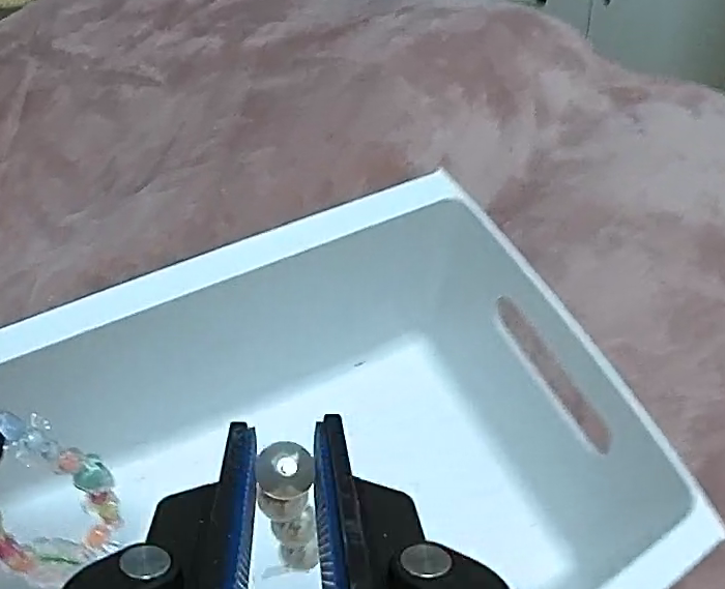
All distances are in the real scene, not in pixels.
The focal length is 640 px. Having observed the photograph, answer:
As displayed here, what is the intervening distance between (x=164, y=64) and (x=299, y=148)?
0.965 ft

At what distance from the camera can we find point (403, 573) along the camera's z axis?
0.250ft

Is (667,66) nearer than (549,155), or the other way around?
(549,155)

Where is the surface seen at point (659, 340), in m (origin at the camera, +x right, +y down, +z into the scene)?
(0.176, 0.027, 0.347)

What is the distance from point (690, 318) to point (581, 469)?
0.555ft

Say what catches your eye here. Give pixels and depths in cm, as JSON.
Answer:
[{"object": "pearl drop earring", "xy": [286, 489], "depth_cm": 11.4}, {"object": "white bin", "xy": [455, 230], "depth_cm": 26.9}]

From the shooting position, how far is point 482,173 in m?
0.44

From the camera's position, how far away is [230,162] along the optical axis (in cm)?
40.3

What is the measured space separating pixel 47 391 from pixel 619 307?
30.8 cm

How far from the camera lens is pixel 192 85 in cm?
55.7

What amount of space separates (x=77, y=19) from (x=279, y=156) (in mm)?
543

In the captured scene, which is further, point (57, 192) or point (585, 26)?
point (585, 26)

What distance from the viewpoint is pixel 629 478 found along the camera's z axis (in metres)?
0.22

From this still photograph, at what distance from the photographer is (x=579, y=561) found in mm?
260

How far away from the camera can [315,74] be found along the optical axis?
48.4 cm

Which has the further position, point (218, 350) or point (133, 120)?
point (133, 120)

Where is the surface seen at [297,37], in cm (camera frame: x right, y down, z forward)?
(-5.7, -24.3, 56.6)

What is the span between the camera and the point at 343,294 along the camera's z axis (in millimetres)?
273
